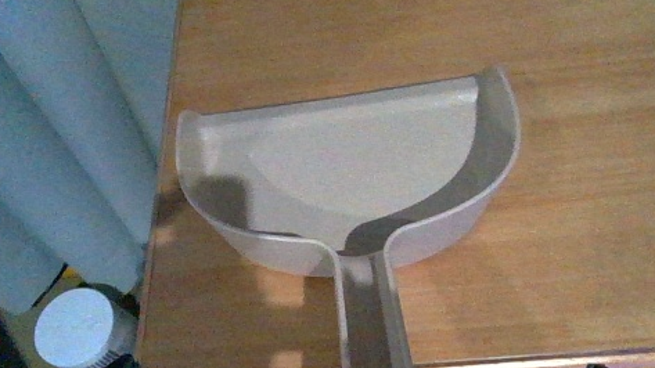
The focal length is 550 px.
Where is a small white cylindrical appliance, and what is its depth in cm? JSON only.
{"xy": [82, 331], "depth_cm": 72.1}
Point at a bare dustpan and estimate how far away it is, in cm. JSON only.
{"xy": [349, 187], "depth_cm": 38.3}
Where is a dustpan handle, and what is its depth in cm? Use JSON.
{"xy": [377, 363], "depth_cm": 24.7}
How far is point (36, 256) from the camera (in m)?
0.830
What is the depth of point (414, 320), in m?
0.332
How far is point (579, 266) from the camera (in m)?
0.332
